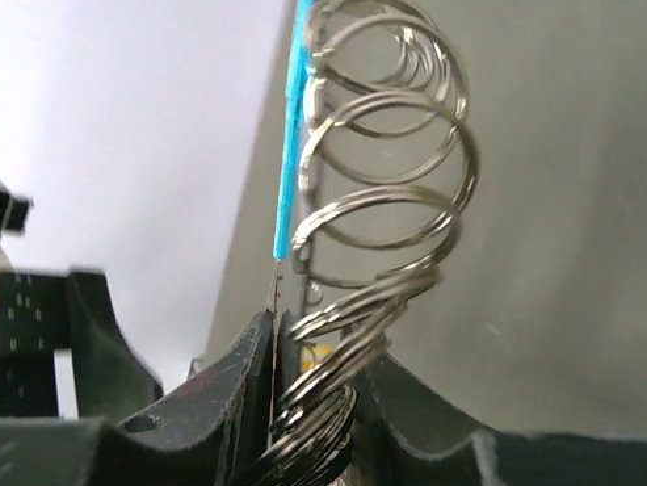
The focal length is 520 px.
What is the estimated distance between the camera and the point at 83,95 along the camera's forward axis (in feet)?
2.276

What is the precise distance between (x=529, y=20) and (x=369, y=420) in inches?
9.84

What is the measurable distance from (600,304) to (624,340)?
0.017 meters

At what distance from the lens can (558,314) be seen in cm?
20.7

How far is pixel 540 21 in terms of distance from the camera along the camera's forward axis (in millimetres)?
259

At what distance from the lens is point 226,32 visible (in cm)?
75.2

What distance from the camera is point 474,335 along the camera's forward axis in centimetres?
24.8

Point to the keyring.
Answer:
(393,183)

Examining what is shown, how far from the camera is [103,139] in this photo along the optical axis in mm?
706

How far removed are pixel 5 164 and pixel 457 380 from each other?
0.659m

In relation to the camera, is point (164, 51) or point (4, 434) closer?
point (4, 434)

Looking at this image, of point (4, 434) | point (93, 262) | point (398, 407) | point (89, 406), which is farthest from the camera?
point (93, 262)

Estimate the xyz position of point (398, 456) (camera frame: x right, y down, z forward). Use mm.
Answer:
(9, 26, 63)

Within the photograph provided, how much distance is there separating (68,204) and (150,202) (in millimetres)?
106

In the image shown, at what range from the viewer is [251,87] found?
30.30 inches

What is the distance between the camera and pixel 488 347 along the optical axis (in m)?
0.238

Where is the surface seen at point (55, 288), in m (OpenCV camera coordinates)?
(-0.160, 0.027, 0.305)

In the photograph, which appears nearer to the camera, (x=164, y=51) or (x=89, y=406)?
(x=89, y=406)
